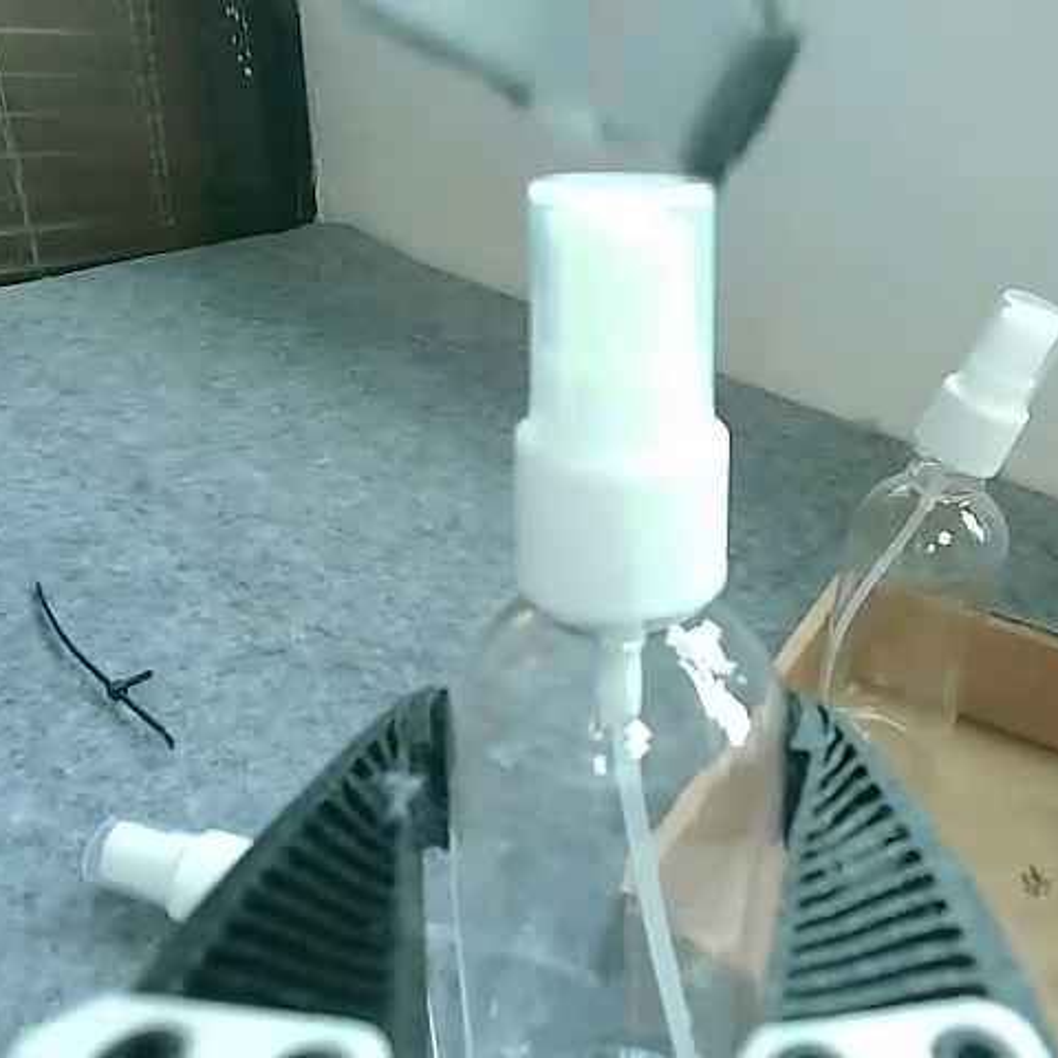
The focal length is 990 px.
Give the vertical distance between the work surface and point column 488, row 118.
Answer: It's 3.9 inches up.
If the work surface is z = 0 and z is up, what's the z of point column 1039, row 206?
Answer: It's 4.7 inches up.
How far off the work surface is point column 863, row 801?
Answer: Its height is 5.6 inches.
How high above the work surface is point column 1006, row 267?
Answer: It's 3.6 inches up.
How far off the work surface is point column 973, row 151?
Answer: It's 5.3 inches up.
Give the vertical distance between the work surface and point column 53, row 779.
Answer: It's 0.0 inches up.
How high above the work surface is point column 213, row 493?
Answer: It's 0.0 inches up.
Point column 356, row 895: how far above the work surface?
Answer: It's 5.6 inches up.
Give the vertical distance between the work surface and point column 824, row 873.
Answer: Its height is 5.6 inches.
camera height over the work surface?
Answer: The camera is at 8.7 inches.
